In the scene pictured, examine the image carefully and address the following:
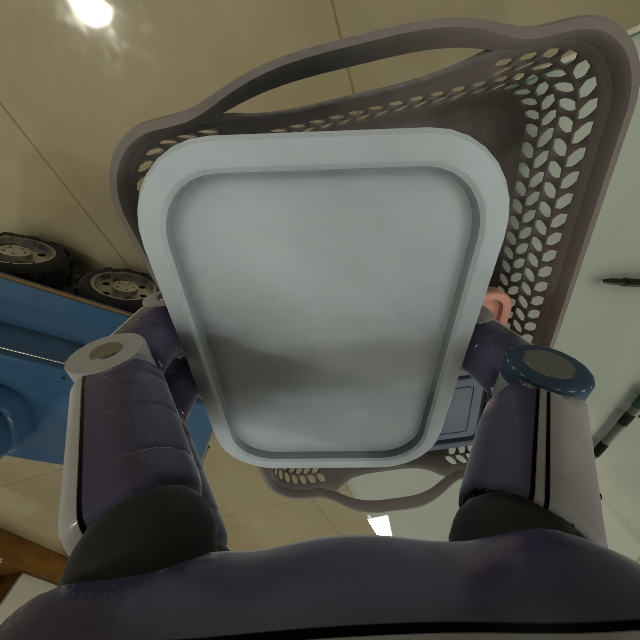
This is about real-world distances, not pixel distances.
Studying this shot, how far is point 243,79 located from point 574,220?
185 millimetres

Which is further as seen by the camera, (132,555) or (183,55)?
(183,55)

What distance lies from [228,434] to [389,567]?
102 millimetres

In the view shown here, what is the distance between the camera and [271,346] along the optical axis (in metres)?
0.095

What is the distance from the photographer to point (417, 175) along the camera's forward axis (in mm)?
67

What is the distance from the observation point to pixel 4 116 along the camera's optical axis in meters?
0.491

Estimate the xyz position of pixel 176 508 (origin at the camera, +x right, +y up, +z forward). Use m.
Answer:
(-0.021, -0.027, 0.038)

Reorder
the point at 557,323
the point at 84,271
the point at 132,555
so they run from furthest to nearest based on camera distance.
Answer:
1. the point at 84,271
2. the point at 557,323
3. the point at 132,555

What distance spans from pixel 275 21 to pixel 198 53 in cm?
14.2

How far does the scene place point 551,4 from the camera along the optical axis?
1.437 ft

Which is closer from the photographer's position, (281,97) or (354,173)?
(354,173)

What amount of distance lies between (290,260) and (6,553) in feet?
7.420

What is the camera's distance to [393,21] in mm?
443

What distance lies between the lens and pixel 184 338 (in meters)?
0.089

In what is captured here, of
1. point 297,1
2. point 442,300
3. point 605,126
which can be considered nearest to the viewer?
point 442,300

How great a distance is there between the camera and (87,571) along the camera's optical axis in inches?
1.24

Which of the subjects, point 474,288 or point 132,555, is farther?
point 474,288

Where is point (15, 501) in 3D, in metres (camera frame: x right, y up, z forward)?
(-1.360, -0.811, 1.177)

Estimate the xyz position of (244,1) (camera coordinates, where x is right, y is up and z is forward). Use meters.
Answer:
(-0.122, 0.515, 0.426)

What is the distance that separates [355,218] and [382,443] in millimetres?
103

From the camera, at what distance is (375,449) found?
12.7cm

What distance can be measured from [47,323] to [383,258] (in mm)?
666

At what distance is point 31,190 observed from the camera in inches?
21.83
